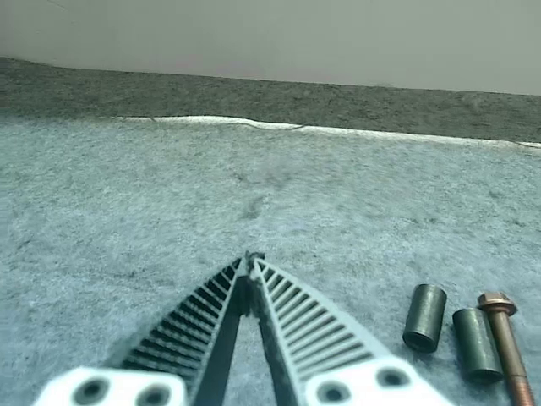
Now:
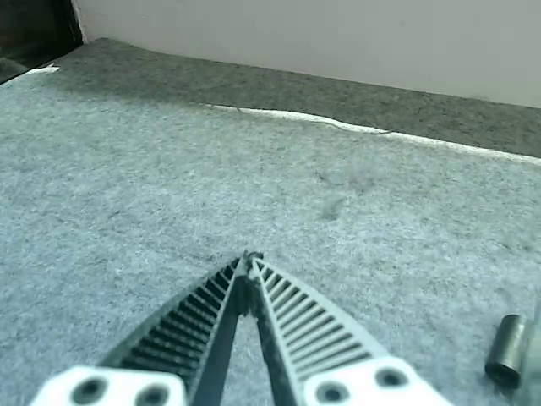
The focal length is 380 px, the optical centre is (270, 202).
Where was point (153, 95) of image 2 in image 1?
[59, 112]
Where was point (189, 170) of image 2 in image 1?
[104, 187]
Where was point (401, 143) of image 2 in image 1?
[314, 135]
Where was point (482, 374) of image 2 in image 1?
[401, 344]
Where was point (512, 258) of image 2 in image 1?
[421, 231]
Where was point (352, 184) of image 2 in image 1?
[270, 181]
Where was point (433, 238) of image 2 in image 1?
[348, 223]
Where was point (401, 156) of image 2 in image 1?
[315, 147]
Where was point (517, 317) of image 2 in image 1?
[426, 286]
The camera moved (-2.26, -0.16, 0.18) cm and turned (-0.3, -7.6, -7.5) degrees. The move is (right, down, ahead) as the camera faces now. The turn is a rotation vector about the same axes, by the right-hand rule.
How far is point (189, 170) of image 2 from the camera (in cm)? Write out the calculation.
Same point in image 1: (104, 187)
Lens distortion: small
Corrected for the turn = (104, 187) rotated by (0.3, 7.6, 7.5) degrees = (164, 168)
Shift in x = 164 - 189 = -25 px
Pixels from centre = 164 - 270 = -106 px
Depth = (focal length * move right - pixels from centre * move ahead) / shift = (380 * (-2.26) - (-106) * 0.18) / (-25) = (-858.8 - (-19.08)) / (-25) = -839.72 / (-25) = 33.6 cm
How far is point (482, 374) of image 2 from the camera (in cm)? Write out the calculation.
Same point in image 1: (401, 344)
Lens distortion: small
Corrected for the turn = (401, 344) rotated by (0.3, 7.6, 7.5) degrees = (439, 369)
Shift in x = 439 - 482 = -43 px
Pixels from centre = 439 - 270 = 169 px
Depth = (focal length * move right - pixels from centre * move ahead) / shift = (380 * (-2.26) - 169 * 0.18) / (-43) = (-858.8 - 30.42) / (-43) = -889.22 / (-43) = 20.7 cm
